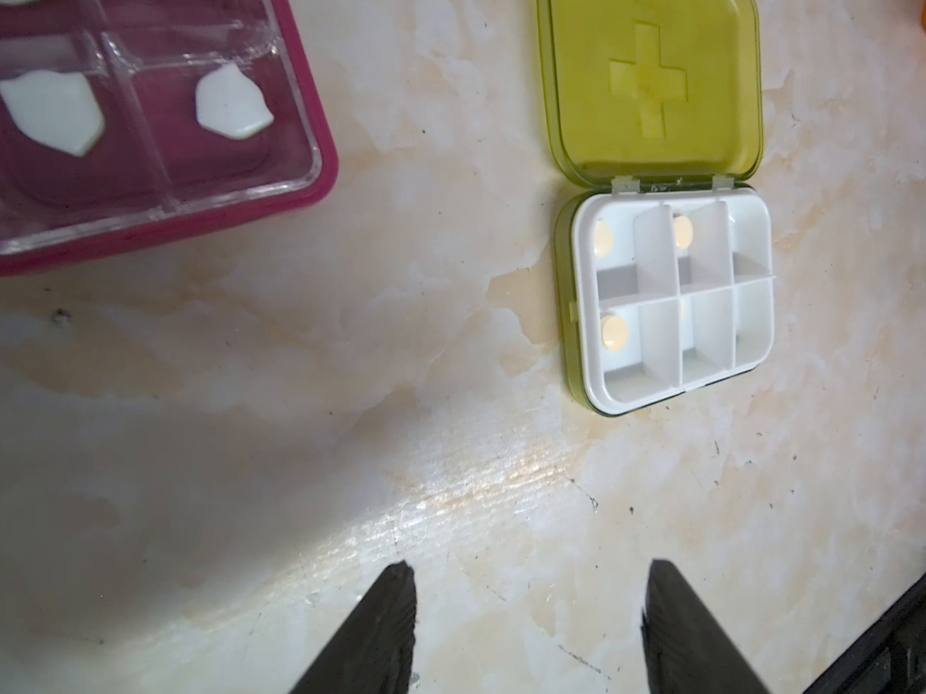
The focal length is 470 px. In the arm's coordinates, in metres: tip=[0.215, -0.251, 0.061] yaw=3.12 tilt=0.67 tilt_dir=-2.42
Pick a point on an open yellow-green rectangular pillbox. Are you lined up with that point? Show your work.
Open yellow-green rectangular pillbox: at (661, 287)
Spot straight below the gripper: (435, 509)
Offset right in the image ≈ 0.076 m
Offset up in the image ≈ 0.062 m
Image right, in the arm's axes = (cos(yaw), sin(yaw)) = (cos(3.12), sin(3.12)) = (-1.000, 0.022)
Image up, in the arm's axes = (-sin(yaw), cos(yaw)) = (-0.022, -1.000)
Move = offset right · image right + offset up · image up = 0.076 · (-1.000, 0.022) + 0.062 · (-0.022, -1.000) = (-0.077, -0.060) m
Target = tip + move = (0.215, -0.251) + (-0.077, -0.060) = (0.138, -0.311) m
Length of the move = √((-0.077)² + (-0.060)²) = 0.098 m
Lined up (within 0.02 m)? 0.098 ≥ 0.02, so no
